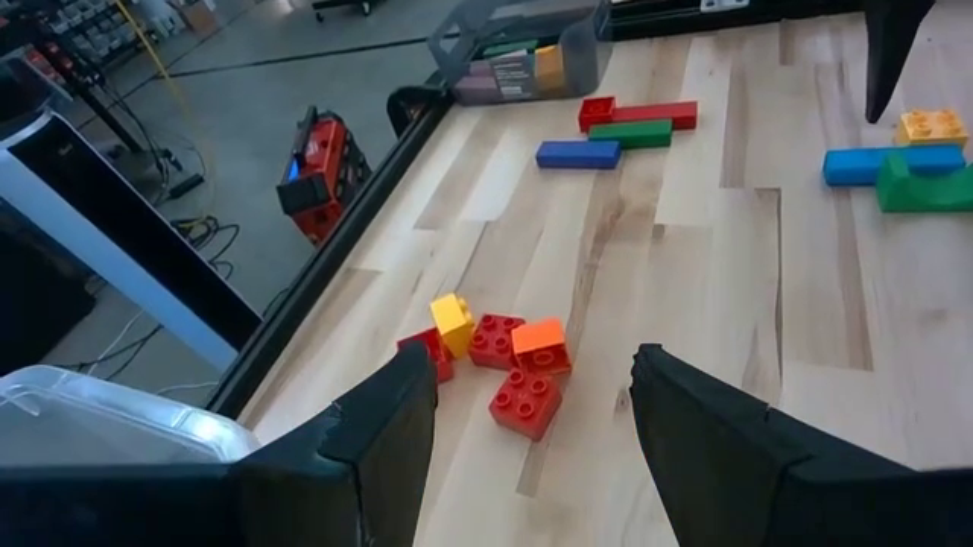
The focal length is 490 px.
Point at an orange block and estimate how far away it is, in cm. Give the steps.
Position in the image: (535, 336)
Endpoints: (516, 355), (565, 344)
Apparent span = √((565 - 516)² + (355 - 344)²) = 50 px
Real span ≈ 3.1 cm
Distance = focal length × real span / apparent span = 490 × 3.1 / 50 = 30.4 cm
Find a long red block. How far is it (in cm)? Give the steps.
Position in the image: (525, 403)
Endpoints: (512, 428), (539, 375)
Apparent span = √((539 - 512)² + (428 - 375)²) = 59 px
Real span ≈ 3.5 cm
Distance = focal length × real span / apparent span = 490 × 3.5 / 59 = 29.1 cm
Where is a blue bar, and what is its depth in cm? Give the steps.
Position in the image: (563, 154)
Endpoints: (535, 155), (619, 155)
Apparent span = 619 - 535 = 84 px
Real span ≈ 7.8 cm
Distance = focal length × real span / apparent span = 490 × 7.8 / 84 = 45.5 cm
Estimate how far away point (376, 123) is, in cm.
254.9
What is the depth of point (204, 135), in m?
3.139
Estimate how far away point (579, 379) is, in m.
0.314
